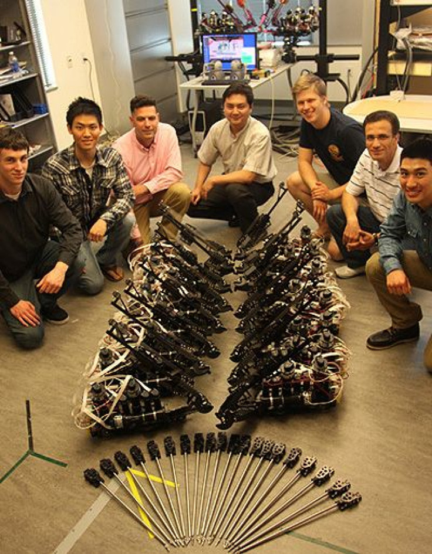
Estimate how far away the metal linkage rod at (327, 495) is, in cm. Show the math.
Edges: (240, 550), (348, 482)
Actual size ≈ 41.3 cm
Size in the image = √((348 - 240)² + (550 - 482)²) = 128 px
Focal length ≈ 600 px
Distance from the camera = focal length · actual size / size in the image = 600 · 41.3 / 128 = 193.6 cm
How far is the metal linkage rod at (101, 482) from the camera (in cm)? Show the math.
Edges: (86, 469), (167, 550)
Actual size ≈ 39.7 cm
Size in the image = √((167 - 86)² + (550 - 469)²) = 115 px
Distance from the camera = focal length · actual size / size in the image = 600 · 39.7 / 115 = 207.1 cm
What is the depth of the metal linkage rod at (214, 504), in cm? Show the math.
Edges: (236, 434), (203, 536)
Actual size ≈ 38.2 cm
Size in the image = √((236 - 203)² + (536 - 434)²) = 107 px
Distance from the camera = focal length · actual size / size in the image = 600 · 38.2 / 107 = 214.2 cm
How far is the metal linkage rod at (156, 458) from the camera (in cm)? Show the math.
Edges: (149, 440), (181, 539)
Actual size ≈ 37.4 cm
Size in the image = √((181 - 149)² + (539 - 440)²) = 104 px
Distance from the camera = focal length · actual size / size in the image = 600 · 37.4 / 104 = 215.8 cm
